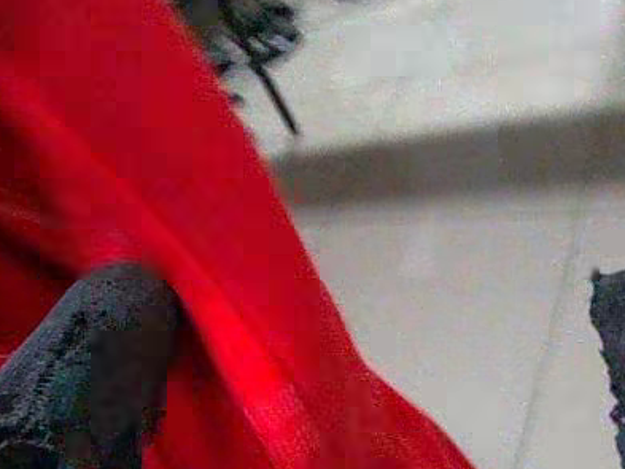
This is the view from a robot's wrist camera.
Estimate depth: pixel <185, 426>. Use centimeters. Pixel <185, 426> sits about 10.1 cm away.
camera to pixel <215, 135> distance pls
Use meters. Estimated at 0.091 m.
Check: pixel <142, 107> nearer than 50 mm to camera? nope
